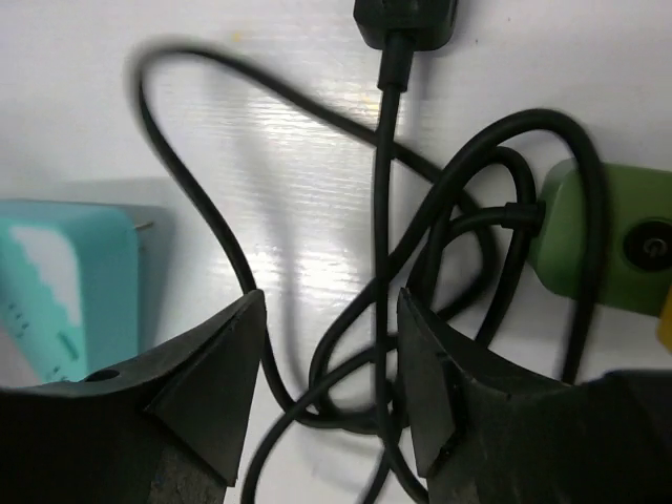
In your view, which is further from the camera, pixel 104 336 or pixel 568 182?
pixel 104 336

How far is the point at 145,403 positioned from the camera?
0.062 metres

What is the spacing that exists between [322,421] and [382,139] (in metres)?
0.137

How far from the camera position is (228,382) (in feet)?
0.331

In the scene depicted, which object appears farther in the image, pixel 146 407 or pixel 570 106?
pixel 570 106

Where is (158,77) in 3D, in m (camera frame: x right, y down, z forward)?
(-0.090, -0.083, 0.197)

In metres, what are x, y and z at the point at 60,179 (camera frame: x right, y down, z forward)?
(-0.161, -0.040, 0.232)

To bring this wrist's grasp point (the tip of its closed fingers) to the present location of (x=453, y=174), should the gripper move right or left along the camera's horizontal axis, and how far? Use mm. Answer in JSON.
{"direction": "right", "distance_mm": 44}

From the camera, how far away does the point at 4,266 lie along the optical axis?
0.654 ft

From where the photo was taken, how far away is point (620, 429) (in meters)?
0.032

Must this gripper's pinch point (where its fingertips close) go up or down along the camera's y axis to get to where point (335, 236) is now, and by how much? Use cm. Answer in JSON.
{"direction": "up", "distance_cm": 2.4}

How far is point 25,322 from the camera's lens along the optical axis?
0.672ft

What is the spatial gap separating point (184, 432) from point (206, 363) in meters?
0.015

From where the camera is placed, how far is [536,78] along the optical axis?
0.486 ft

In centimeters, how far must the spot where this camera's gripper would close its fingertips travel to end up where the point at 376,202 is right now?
4.1

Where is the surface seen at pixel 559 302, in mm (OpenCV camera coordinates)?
(85, 21, 163)

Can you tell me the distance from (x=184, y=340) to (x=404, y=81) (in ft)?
0.363

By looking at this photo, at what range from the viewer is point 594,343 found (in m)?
0.163

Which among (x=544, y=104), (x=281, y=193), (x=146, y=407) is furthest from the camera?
(x=281, y=193)

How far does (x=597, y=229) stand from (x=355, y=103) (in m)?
0.102

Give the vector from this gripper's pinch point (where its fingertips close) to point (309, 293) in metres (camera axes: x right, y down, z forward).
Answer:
(-0.011, 0.002, 0.049)

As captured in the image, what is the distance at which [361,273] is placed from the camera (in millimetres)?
187

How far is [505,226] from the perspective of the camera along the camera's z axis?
0.148 metres

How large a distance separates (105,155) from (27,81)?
63mm

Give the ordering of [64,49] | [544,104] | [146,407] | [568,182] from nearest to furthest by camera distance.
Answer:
1. [146,407]
2. [568,182]
3. [544,104]
4. [64,49]

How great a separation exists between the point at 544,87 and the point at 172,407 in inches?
6.07

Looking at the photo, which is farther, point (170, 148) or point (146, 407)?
point (170, 148)
